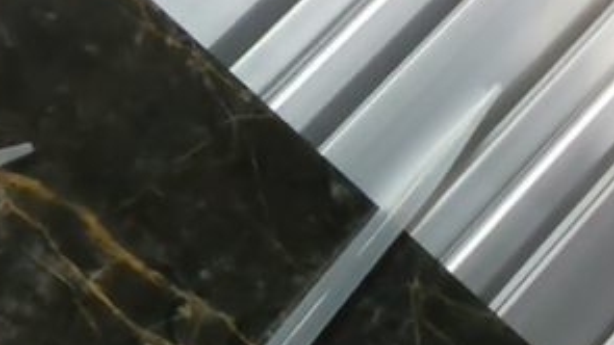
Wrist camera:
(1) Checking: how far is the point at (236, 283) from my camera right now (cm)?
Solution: 29.1 centimetres
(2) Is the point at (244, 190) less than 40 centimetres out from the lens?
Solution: yes
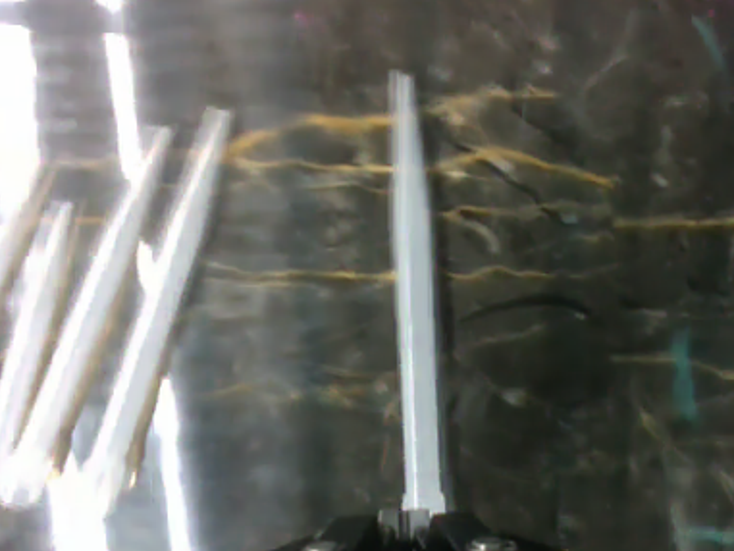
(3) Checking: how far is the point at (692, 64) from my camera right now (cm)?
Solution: 22.1 centimetres
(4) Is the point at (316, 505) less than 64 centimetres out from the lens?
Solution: yes
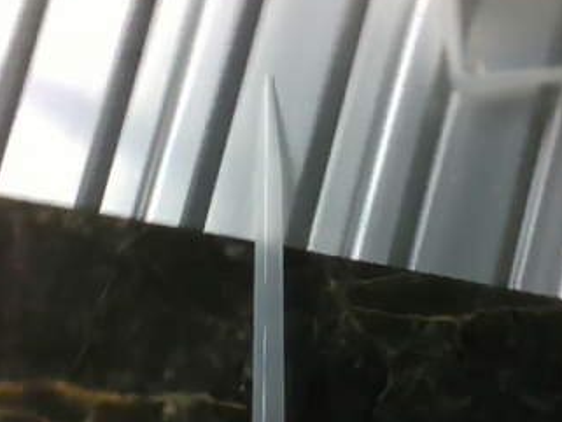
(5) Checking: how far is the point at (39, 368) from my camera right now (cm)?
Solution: 28.9 centimetres
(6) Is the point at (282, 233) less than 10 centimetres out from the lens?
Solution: no
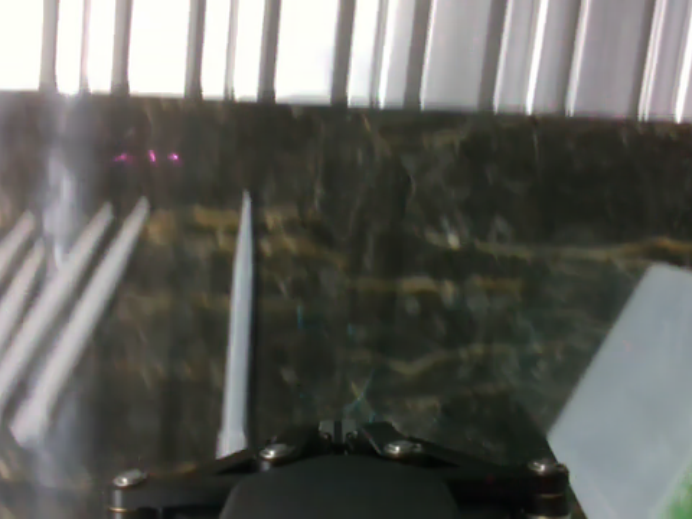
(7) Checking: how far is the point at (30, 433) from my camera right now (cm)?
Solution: 38.5 centimetres
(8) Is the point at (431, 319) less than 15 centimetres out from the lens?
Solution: no
